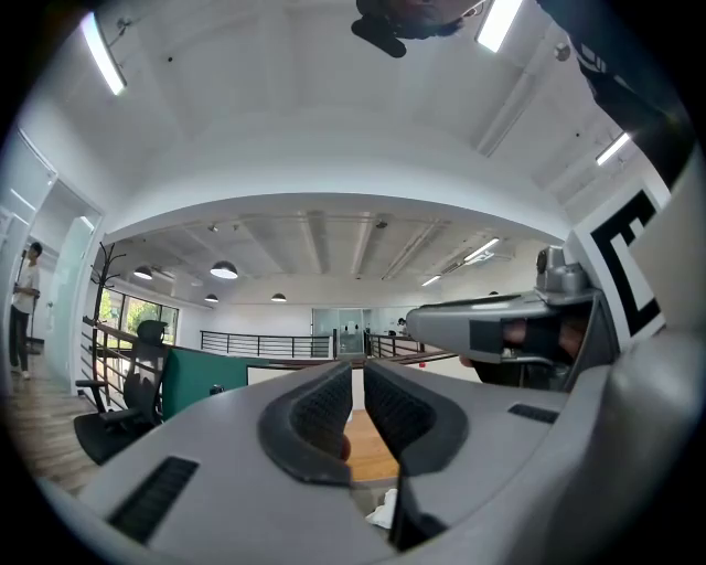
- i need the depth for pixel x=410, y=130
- about 1.59 m
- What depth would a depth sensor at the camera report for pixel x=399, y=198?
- about 1.21 m
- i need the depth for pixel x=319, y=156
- about 1.30 m
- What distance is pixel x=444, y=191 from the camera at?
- about 1.31 m
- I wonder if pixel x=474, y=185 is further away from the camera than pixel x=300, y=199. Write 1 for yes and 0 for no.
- 1
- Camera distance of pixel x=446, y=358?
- about 0.82 m
